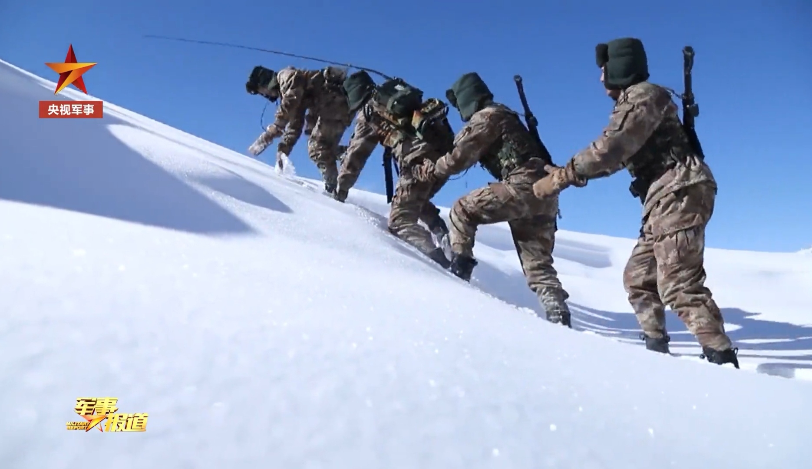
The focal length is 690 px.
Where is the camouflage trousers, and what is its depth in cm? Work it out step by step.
Position in the image: (676, 268)
Edge pixels: (673, 193), (702, 345)
Apparent span = sqrt((702 - 673)^2 + (345 - 193)^2) = 155 px
Physical span: about 74.9 cm
Distance = focal length * physical span / apparent span = 690 * 74.9 / 155 = 333.4 cm
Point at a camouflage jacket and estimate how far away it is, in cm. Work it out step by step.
Position in the image: (645, 145)
Edge pixels: (610, 123), (714, 186)
Apparent span = sqrt((714 - 610)^2 + (186 - 123)^2) = 122 px
Physical span: about 60.5 cm
Distance = focal length * physical span / apparent span = 690 * 60.5 / 122 = 342.2 cm
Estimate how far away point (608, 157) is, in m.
3.435
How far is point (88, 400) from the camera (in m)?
1.551
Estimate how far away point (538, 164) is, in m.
4.443
